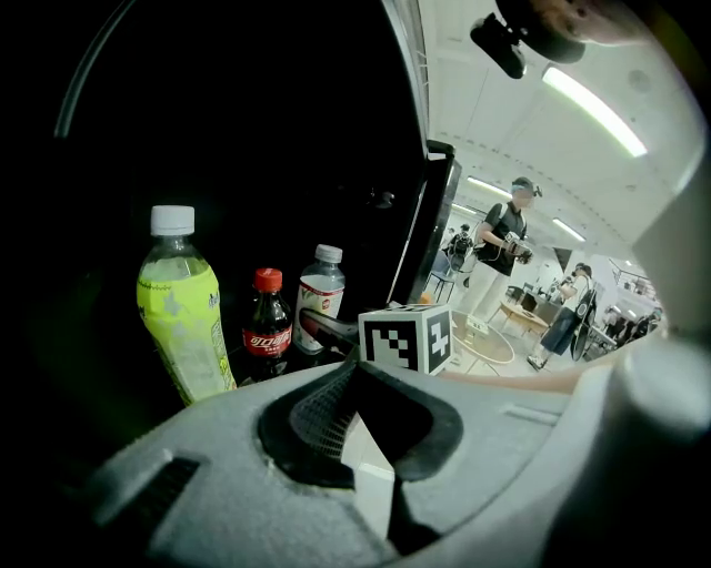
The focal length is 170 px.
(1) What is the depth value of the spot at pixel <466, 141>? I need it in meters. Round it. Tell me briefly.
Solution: About 2.2 m from the camera.
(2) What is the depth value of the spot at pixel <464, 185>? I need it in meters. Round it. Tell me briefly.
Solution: About 3.9 m from the camera.
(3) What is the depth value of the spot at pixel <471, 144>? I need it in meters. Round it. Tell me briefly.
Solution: About 2.2 m from the camera.
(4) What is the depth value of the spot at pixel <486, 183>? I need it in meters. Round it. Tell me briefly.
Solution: About 2.9 m from the camera.
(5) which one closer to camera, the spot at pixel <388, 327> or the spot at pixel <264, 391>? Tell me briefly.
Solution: The spot at pixel <264, 391>.
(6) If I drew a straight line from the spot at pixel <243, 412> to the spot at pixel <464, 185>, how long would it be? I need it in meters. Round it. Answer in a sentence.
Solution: I'd say 5.7 m.
